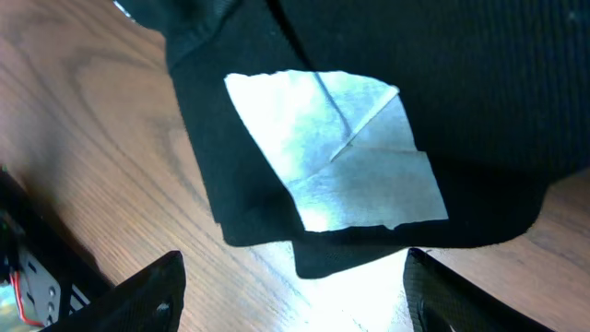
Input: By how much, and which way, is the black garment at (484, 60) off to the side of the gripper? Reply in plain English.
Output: 7.2 cm right or so.
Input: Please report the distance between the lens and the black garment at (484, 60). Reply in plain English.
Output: I'd say 11.1 cm.
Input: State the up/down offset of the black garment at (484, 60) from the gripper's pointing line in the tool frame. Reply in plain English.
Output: 6.0 cm up relative to the gripper axis.
